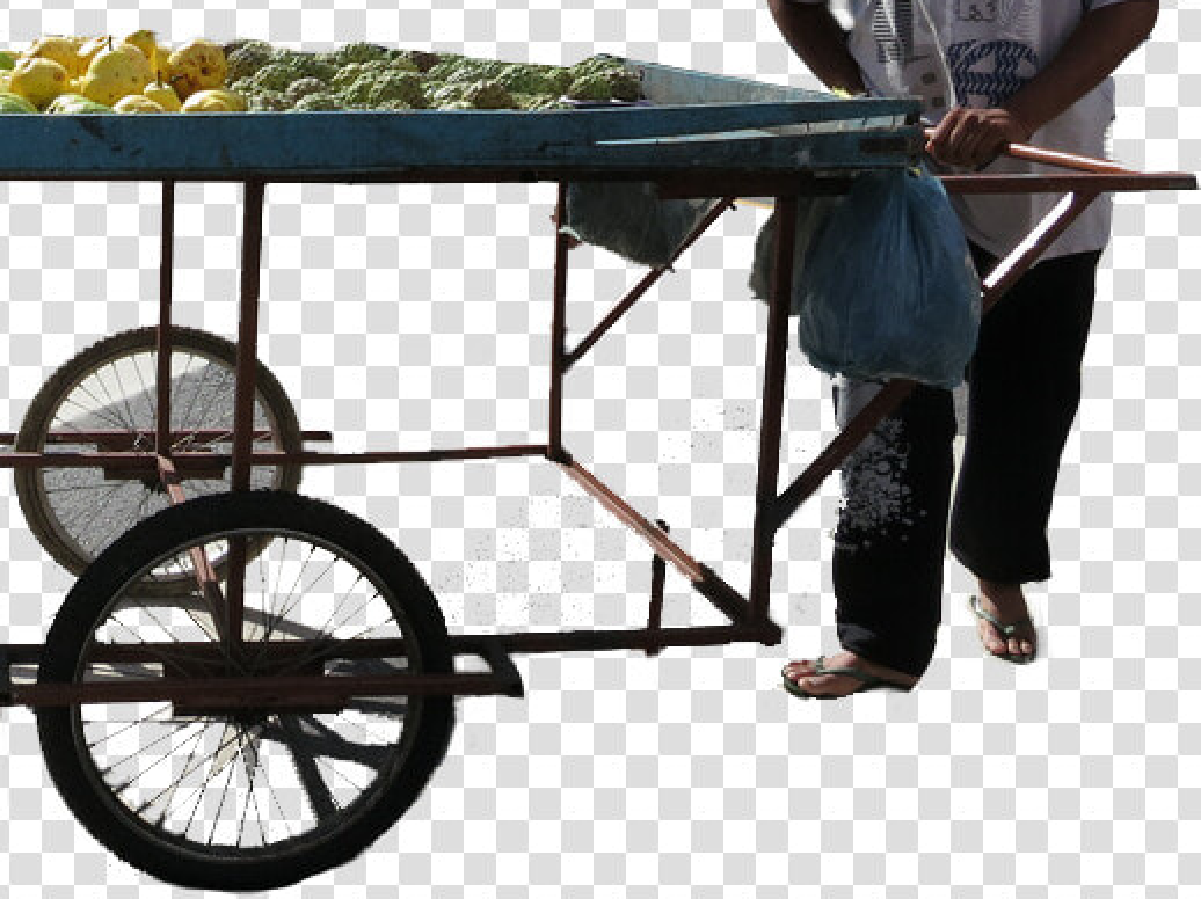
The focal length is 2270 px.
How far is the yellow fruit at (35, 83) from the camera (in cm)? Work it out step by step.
Edges: (17, 63), (61, 94)
True size ≈ 11.4 cm
Size in the image = √((61 - 17)² + (94 - 63)²) = 54 px
Depth = focal length × true size / size in the image = 2270 × 11.4 / 54 = 479.2 cm
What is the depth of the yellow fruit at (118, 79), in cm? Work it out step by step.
Edges: (81, 91), (150, 60)
True size ≈ 16.2 cm
Size in the image = √((150 - 81)² + (91 - 60)²) = 76 px
Depth = focal length × true size / size in the image = 2270 × 16.2 / 76 = 483.9 cm
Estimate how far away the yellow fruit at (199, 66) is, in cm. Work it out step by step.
Edges: (163, 70), (228, 70)
True size ≈ 14.9 cm
Size in the image = 228 - 163 = 65 px
Depth = focal length × true size / size in the image = 2270 × 14.9 / 65 = 520.4 cm
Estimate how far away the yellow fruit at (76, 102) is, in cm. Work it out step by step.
Edges: (46, 107), (108, 107)
True size ≈ 12.3 cm
Size in the image = 108 - 46 = 62 px
Depth = focal length × true size / size in the image = 2270 × 12.3 / 62 = 450.3 cm
